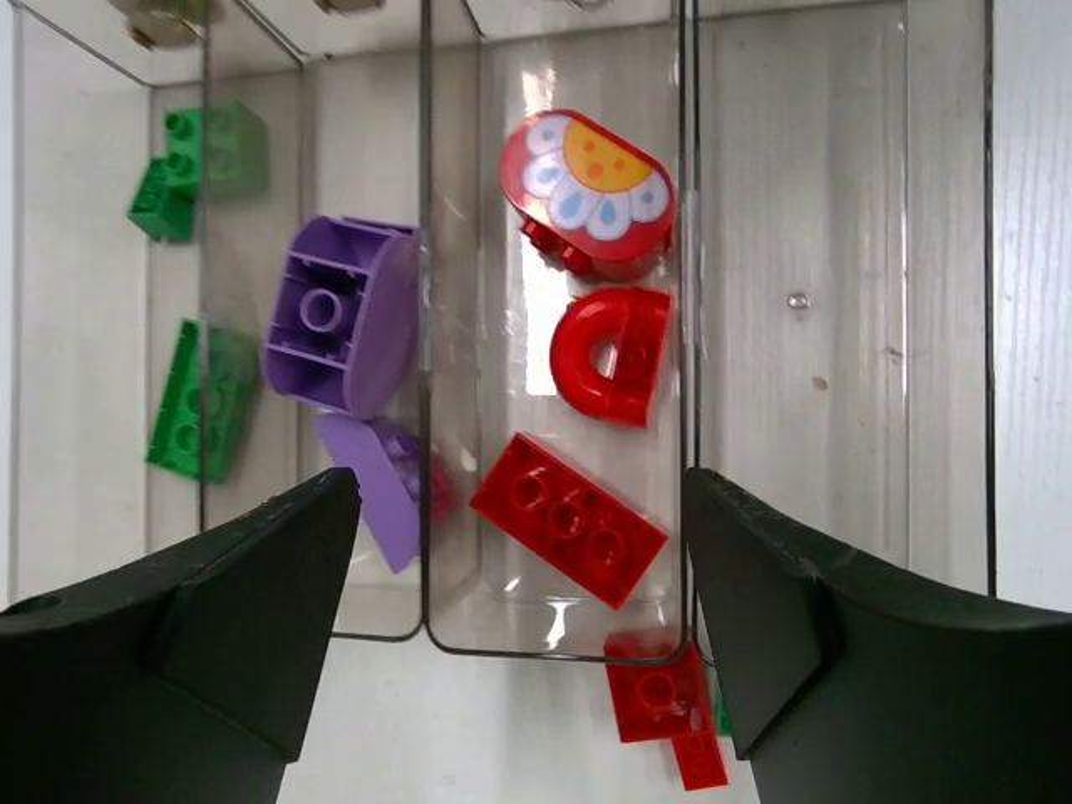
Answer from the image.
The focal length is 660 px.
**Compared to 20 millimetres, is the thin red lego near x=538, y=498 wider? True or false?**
True.

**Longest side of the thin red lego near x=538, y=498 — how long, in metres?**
Approximately 0.063 metres.

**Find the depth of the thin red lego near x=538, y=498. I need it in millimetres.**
Approximately 231 millimetres.

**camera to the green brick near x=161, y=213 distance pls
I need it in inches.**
Approximately 10.7 inches.

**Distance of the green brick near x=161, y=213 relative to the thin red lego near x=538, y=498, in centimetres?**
Approximately 19.8 centimetres.

